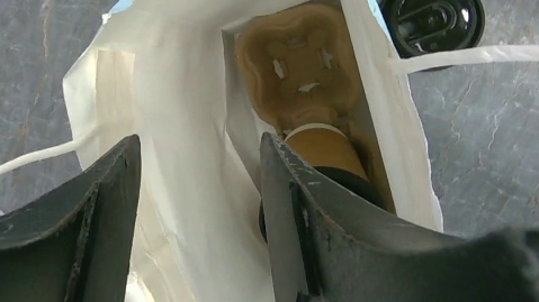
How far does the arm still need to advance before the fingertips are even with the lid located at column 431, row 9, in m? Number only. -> 0.220
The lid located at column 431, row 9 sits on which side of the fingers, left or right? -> right
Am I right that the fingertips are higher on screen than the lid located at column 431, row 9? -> no
